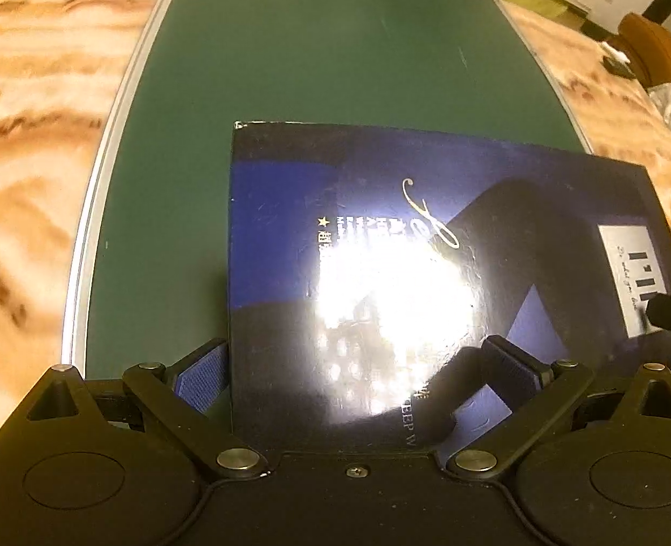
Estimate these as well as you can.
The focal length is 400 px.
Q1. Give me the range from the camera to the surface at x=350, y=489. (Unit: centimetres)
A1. 5.7 centimetres

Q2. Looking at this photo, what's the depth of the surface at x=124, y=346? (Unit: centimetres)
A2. 23.3 centimetres

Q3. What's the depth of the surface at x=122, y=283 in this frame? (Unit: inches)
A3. 9.8 inches

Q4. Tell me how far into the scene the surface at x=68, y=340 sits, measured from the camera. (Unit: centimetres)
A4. 22.0 centimetres

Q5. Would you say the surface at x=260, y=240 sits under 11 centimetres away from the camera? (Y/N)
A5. N

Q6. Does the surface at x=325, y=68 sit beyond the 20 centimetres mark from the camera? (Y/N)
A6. Y

